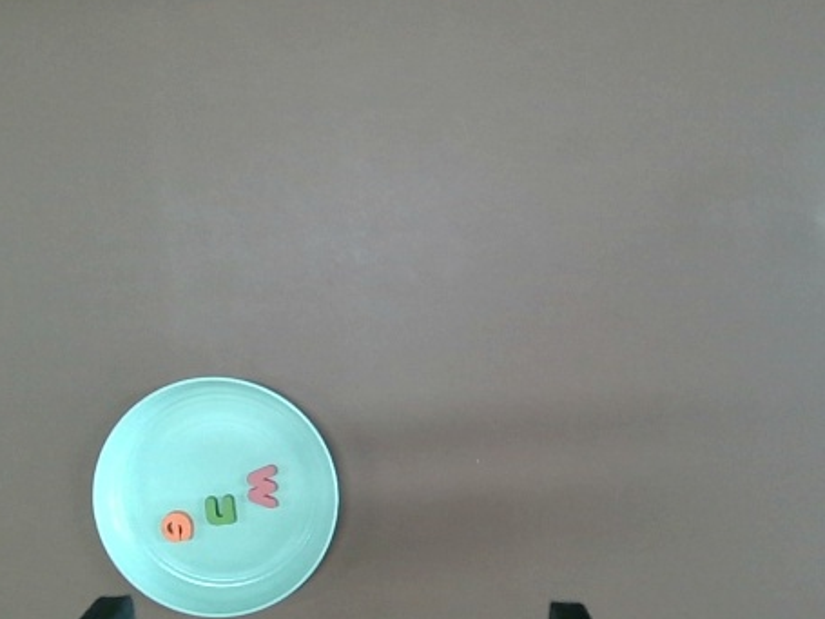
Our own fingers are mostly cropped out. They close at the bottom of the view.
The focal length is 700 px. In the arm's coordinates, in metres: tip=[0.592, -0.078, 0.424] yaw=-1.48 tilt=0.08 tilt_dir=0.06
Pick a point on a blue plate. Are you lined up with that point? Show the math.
Blue plate: pixel (214, 489)
Where the gripper would land: (375, 411)
Gap right in the image ~ -0.136 m
Gap up in the image ~ -0.064 m
Image right, in the arm's axes = (cos(yaw), sin(yaw)) = (cos(-1.48), sin(-1.48)) = (0.091, -0.996)
Image up, in the arm's axes = (-sin(yaw), cos(yaw)) = (0.996, 0.091)
Move = gap right * image right + gap up * image up = -0.136 * (0.091, -0.996) + (-0.064) * (0.996, 0.091) = (-0.076, 0.130) m
Goal = tip + move = (0.592, -0.078) + (-0.076, 0.130) = (0.516, 0.052) m
Distance to move = sqrt((-0.076)**2 + 0.130**2) = 0.151 m
Lined up (within 0.02 m)? 0.151 >= 0.02, so no
